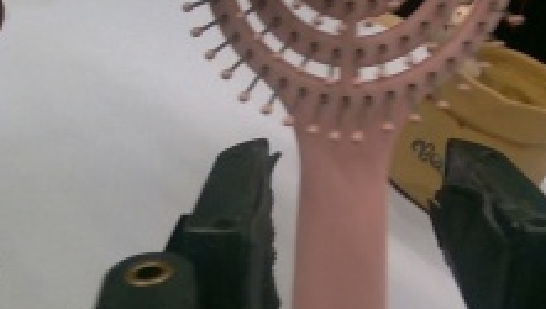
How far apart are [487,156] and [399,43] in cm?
3.4

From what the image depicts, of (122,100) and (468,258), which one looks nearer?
(468,258)

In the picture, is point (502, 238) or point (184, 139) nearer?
point (502, 238)

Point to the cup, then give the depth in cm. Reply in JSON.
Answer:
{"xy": [512, 117], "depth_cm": 23.0}

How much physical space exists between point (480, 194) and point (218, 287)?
43 mm

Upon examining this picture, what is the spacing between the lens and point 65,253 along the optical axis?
0.222 meters

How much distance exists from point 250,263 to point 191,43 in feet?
1.170

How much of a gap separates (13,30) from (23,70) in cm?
6.0

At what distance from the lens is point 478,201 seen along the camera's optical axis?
84 mm

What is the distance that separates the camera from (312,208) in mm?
125

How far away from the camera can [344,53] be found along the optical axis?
117 millimetres

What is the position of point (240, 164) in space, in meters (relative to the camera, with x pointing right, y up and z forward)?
(-0.005, -0.002, 0.095)

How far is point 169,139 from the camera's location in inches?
11.85

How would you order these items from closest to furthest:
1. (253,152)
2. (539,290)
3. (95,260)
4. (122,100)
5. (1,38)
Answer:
(539,290), (253,152), (95,260), (122,100), (1,38)

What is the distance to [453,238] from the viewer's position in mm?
94

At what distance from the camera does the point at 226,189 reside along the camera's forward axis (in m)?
0.087

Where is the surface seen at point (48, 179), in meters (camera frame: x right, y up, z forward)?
(-0.104, -0.011, 0.259)

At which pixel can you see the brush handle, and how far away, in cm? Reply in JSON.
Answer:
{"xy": [342, 260], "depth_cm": 12.3}

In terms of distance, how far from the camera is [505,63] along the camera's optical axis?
0.280m
